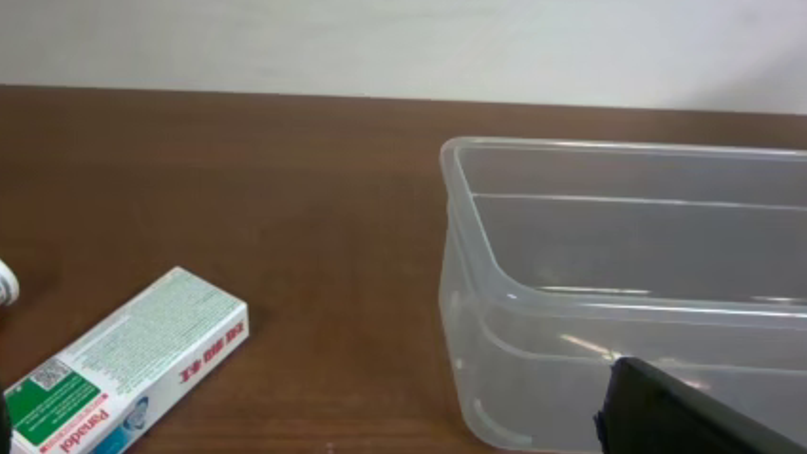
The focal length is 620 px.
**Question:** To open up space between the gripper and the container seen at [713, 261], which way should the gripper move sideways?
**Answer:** left

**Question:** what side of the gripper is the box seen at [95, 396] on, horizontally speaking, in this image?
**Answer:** left

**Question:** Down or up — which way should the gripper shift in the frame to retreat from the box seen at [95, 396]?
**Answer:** up

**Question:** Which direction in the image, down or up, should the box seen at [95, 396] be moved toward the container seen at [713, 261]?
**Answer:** up

